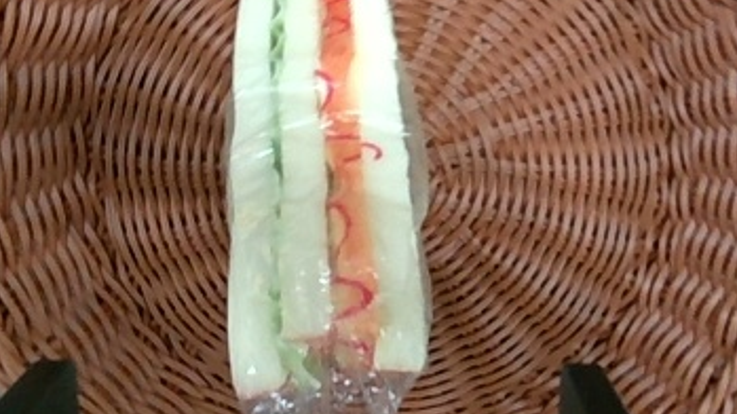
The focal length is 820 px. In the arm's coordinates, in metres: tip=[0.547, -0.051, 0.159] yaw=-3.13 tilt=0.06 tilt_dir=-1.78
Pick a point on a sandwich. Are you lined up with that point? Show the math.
Sandwich: at (326, 186)
Going straight down, the gripper lands at: (333, 314)
Gap right in the picture: about -0.003 m
Gap up in the picture: about 0.026 m
Picture right, in the arm's axes = (cos(yaw), sin(yaw)) = (cos(-3.13), sin(-3.13)) = (-1.000, -0.012)
Picture up, in the arm's axes = (-sin(yaw), cos(yaw)) = (0.012, -1.000)
Move = gap right * picture right + gap up * picture up = -0.003 * (-1.000, -0.012) + 0.026 * (0.012, -1.000) = (0.003, -0.026) m
Target = tip + move = (0.547, -0.051) + (0.003, -0.026) = (0.550, -0.077) m
Distance to move = sqrt(0.003^2 + (-0.026)^2) = 0.026 m
Lined up (within 0.02 m)? 0.026 >= 0.02, so no
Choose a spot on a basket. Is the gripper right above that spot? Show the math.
Basket: at (615, 125)
Going straight down, the gripper lands at: (333, 314)
Gap right in the picture: about 0.099 m
Gap up in the picture: about 0.032 m
Picture right, in the arm's axes = (cos(yaw), sin(yaw)) = (cos(-3.13), sin(-3.13)) = (-1.000, -0.012)
Picture up, in the arm's axes = (-sin(yaw), cos(yaw)) = (0.012, -1.000)
Move = gap right * picture right + gap up * picture up = 0.099 * (-1.000, -0.012) + 0.032 * (0.012, -1.000) = (-0.099, -0.033) m
Target = tip + move = (0.547, -0.051) + (-0.099, -0.033) = (0.448, -0.084) m
Distance to move = sqrt((-0.099)^2 + (-0.033)^2) = 0.104 m
Lined up (within 0.02 m)? 0.104 >= 0.02, so no
